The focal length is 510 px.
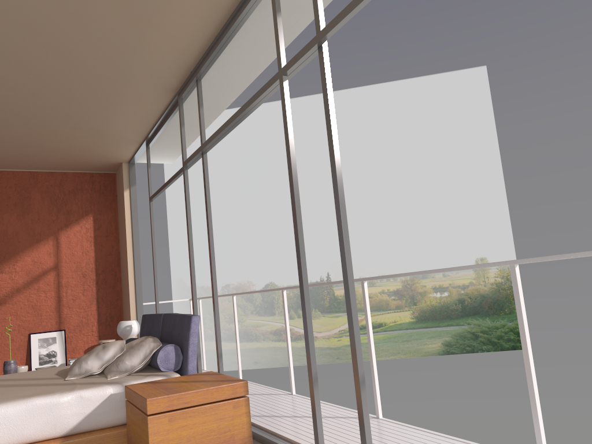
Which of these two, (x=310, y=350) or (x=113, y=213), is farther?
(x=113, y=213)

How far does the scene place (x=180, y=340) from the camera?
12.3ft

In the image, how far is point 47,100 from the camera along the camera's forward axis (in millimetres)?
5115

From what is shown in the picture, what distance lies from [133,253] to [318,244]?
1694 cm

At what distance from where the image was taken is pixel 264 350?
23910 mm

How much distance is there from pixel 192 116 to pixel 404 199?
729 inches

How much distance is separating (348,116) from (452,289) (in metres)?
9.32

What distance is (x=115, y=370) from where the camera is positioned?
360 centimetres

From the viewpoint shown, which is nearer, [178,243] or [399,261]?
[399,261]

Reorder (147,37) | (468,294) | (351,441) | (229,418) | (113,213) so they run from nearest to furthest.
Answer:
(229,418) → (351,441) → (147,37) → (113,213) → (468,294)

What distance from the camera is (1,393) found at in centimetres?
328

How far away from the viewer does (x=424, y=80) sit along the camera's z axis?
23850 millimetres

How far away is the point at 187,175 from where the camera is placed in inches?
202

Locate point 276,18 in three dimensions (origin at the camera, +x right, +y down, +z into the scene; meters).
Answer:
(-0.12, -1.30, 3.26)

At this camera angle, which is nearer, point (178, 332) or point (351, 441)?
point (351, 441)

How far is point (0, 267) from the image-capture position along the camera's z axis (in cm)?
709

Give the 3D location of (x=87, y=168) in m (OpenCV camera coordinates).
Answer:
(-3.12, -0.80, 7.68)

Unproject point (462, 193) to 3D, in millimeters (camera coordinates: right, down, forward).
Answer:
(7462, -1280, 22939)

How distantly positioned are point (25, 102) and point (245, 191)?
19.9 meters

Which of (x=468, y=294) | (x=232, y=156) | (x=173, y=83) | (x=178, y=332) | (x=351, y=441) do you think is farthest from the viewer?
(x=232, y=156)

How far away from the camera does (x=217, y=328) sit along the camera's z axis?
177 inches

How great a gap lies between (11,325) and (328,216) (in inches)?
705

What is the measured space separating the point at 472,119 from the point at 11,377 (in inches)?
884
